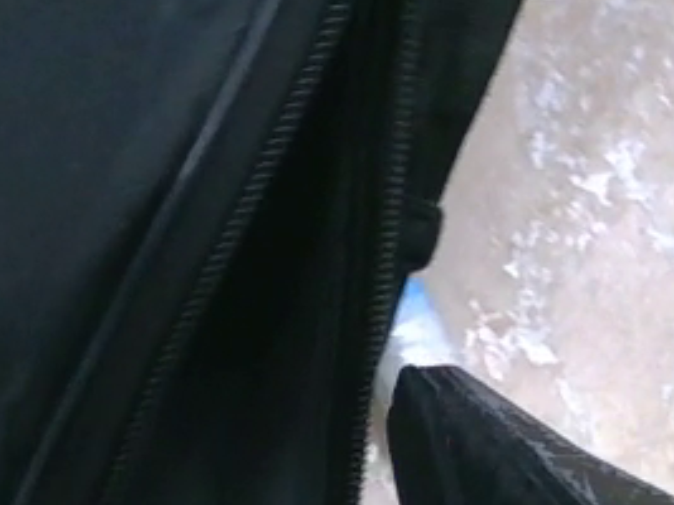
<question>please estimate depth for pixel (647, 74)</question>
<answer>0.363 m</answer>
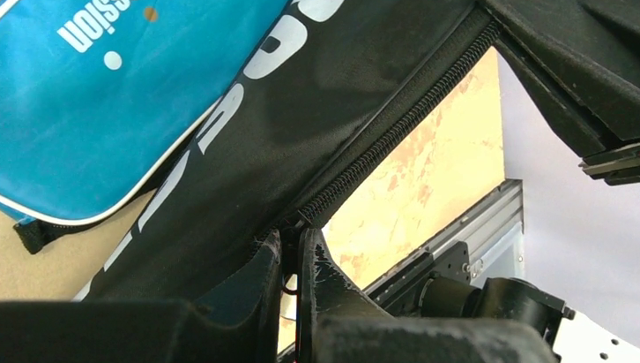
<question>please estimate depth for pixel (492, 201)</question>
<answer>0.587 m</answer>
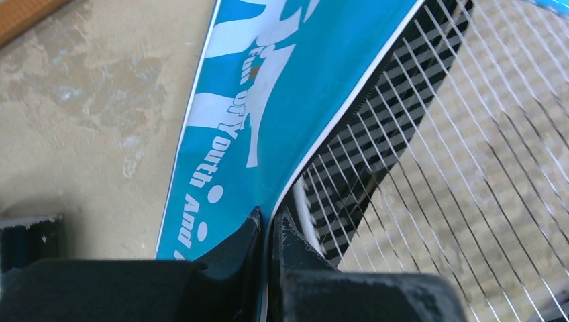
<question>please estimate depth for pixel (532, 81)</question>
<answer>0.296 m</answer>
